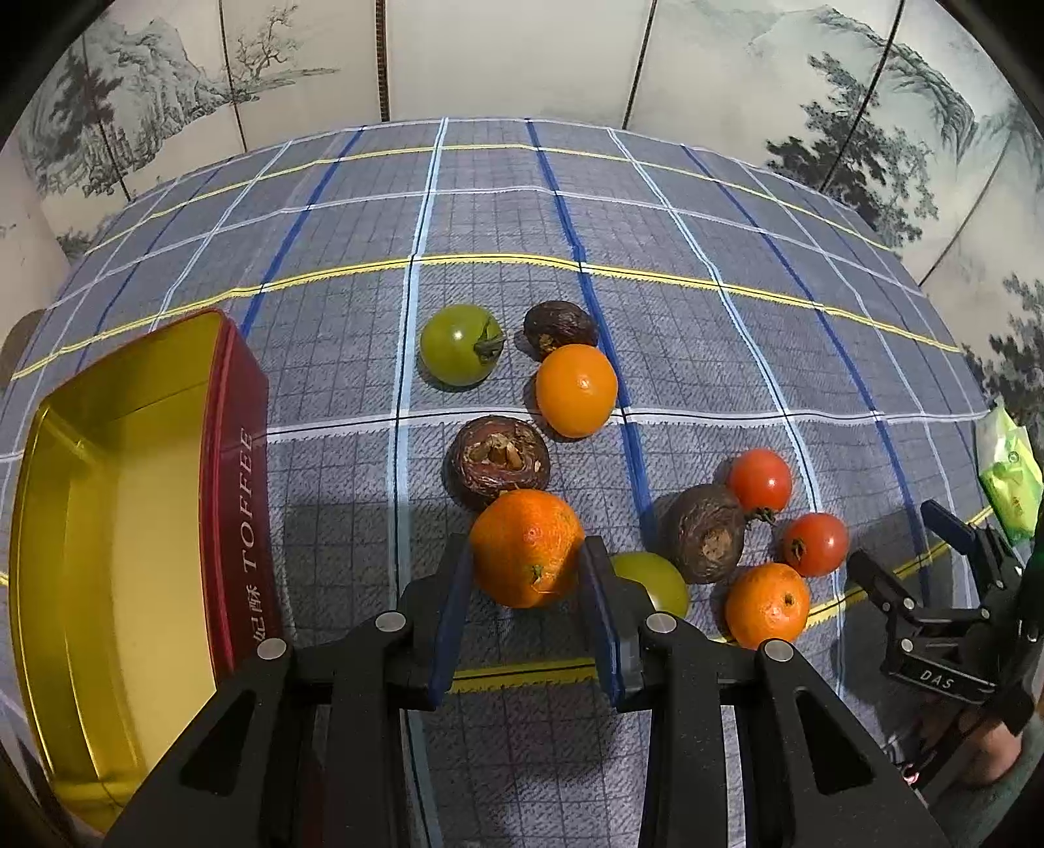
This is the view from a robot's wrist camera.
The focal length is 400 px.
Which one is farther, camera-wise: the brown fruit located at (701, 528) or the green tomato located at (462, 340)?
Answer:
the green tomato
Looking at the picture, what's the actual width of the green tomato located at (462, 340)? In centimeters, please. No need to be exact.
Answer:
4 cm
